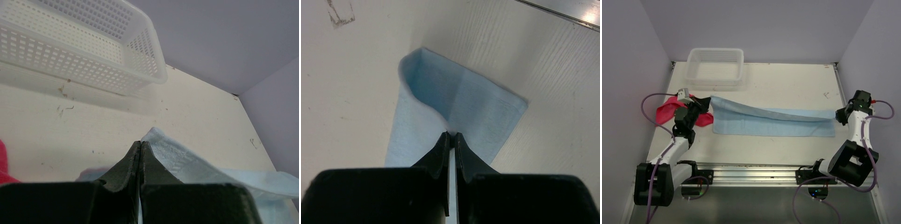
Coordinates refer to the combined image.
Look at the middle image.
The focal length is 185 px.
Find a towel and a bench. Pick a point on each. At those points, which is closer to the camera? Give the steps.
Towel: at (441, 100), depth ≈ 25.6 cm
Bench: at (357, 70), depth ≈ 28.4 cm
Comparison: 25.6 < 28.4
Closer to the camera: towel
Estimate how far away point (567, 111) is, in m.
0.212
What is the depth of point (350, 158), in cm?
38.8
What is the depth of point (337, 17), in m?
0.256
